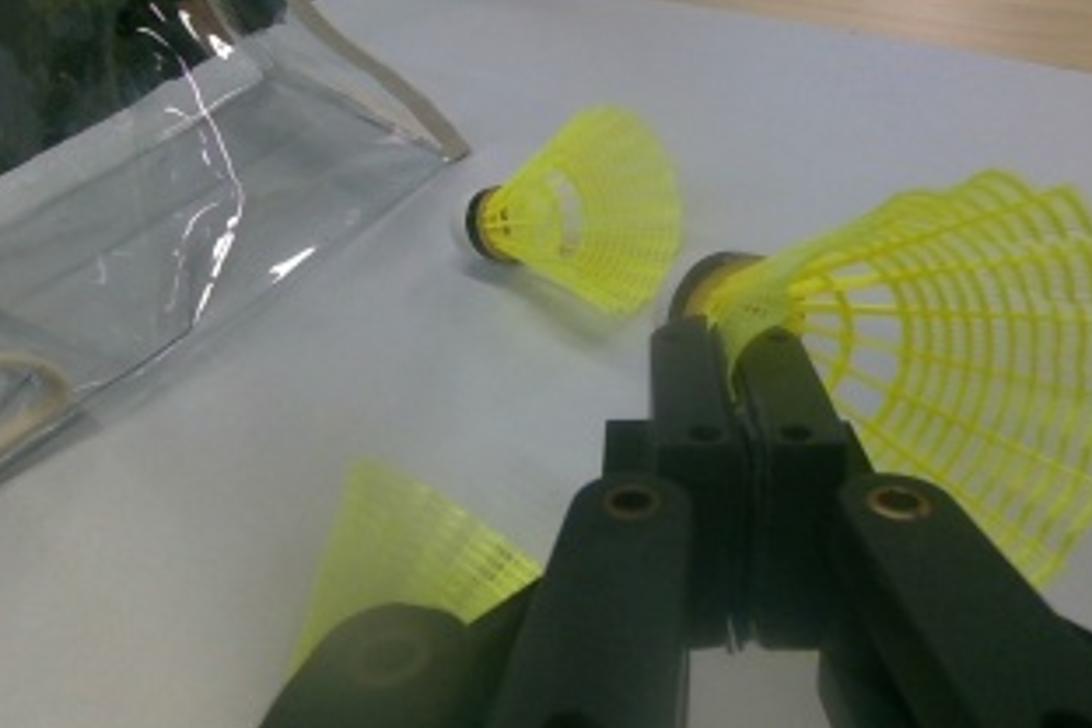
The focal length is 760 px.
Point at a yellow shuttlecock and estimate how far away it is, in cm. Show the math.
Pixel: (582, 218)
Edge pixels: (536, 157), (650, 295)
Apparent span = sqrt((650 - 536)^2 + (295 - 157)^2) = 179 px
Physical span: about 5.8 cm
Depth = focal length * physical span / apparent span = 760 * 5.8 / 179 = 24.6 cm
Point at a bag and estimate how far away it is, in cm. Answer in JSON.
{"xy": [162, 138], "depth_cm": 42.2}
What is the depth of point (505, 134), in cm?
34.7
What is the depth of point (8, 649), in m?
0.21
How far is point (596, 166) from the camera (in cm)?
24.7
